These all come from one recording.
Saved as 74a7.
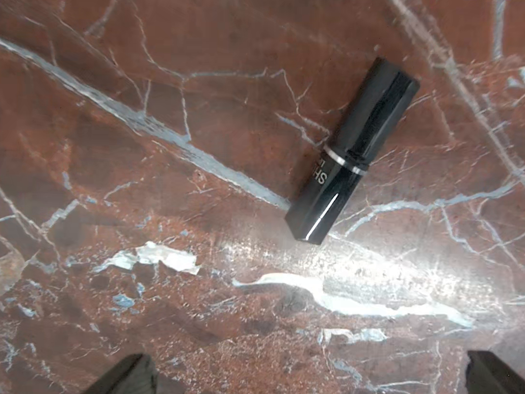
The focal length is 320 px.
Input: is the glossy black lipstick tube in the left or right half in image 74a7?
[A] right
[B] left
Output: A
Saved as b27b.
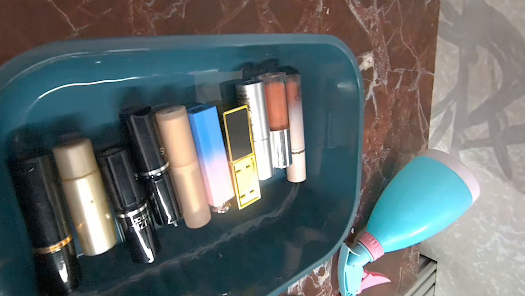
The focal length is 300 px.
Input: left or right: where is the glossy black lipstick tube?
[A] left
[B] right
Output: A
